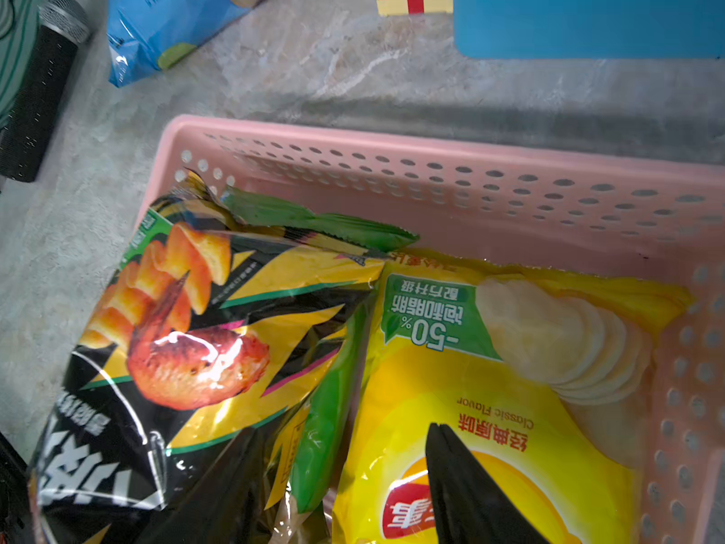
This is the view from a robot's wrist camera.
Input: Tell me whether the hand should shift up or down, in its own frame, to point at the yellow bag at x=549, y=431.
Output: down
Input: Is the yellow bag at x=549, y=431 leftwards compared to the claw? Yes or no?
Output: no
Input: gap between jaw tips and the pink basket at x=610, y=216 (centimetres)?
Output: 16.6 centimetres
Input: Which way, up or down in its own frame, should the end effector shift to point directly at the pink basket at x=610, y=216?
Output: up
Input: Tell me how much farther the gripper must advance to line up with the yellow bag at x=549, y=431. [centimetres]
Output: 2.2 centimetres
